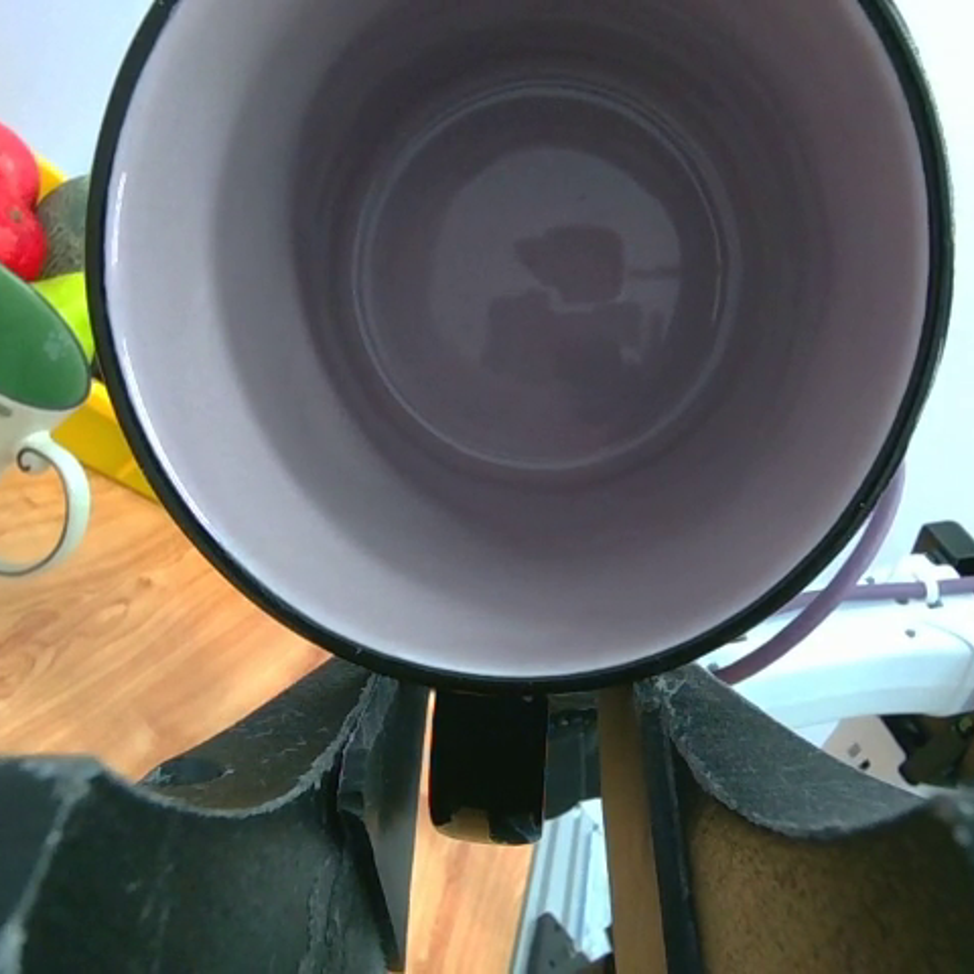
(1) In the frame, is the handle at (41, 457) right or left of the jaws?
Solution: Left
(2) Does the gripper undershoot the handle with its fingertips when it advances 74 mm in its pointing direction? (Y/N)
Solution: Y
